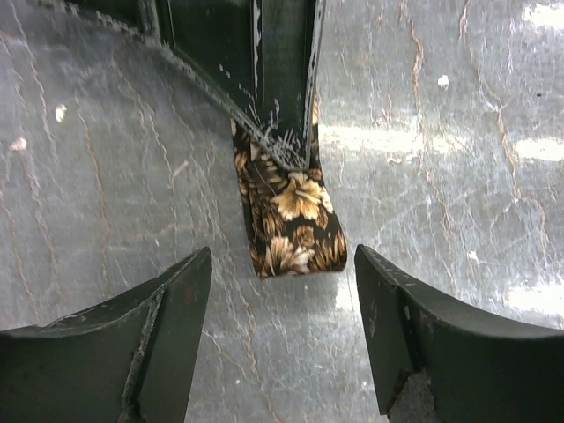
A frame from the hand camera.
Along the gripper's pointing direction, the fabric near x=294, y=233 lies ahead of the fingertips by 0.8 cm.
